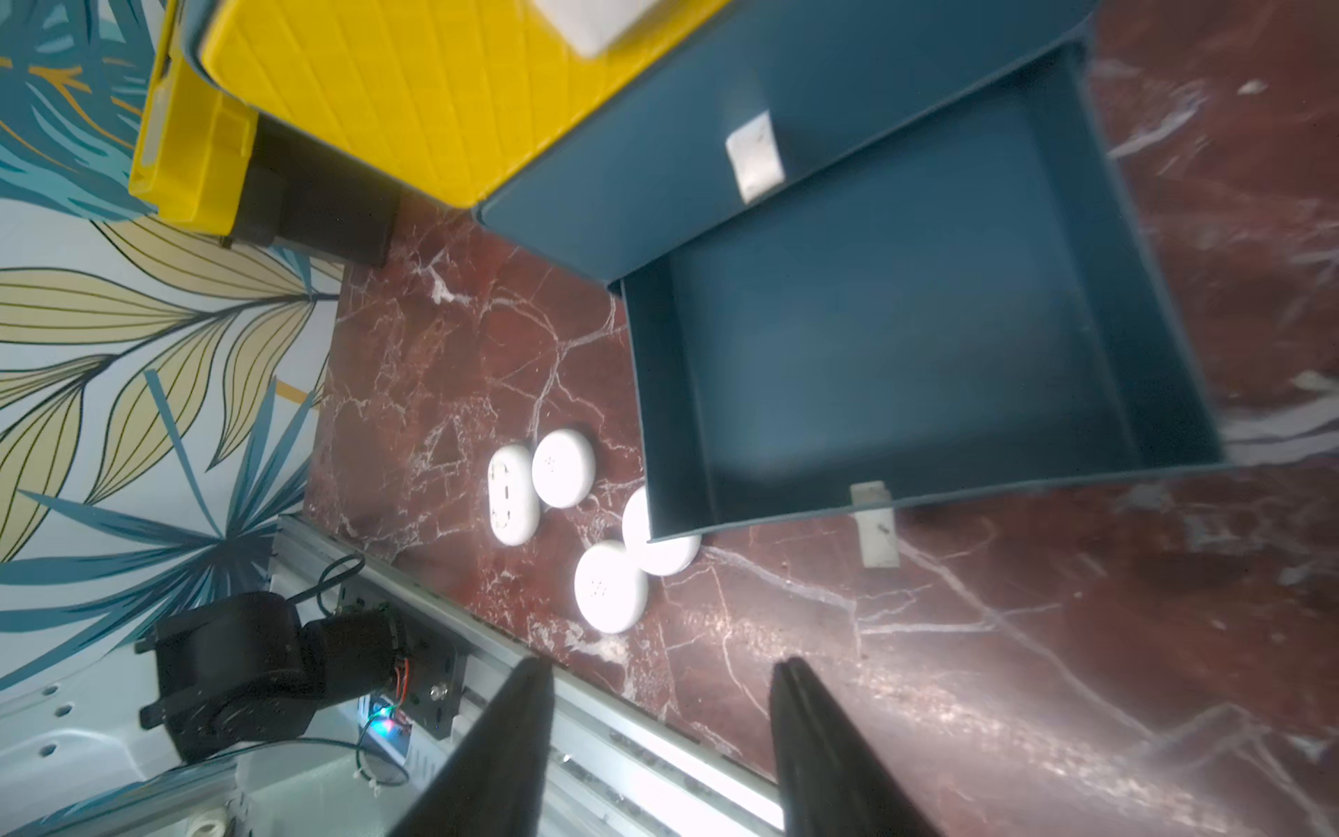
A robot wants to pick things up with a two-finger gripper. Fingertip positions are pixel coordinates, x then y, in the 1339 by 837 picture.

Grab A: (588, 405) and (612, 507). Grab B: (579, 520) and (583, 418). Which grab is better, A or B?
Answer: B

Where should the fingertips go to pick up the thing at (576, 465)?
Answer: [[568, 524], [575, 415]]

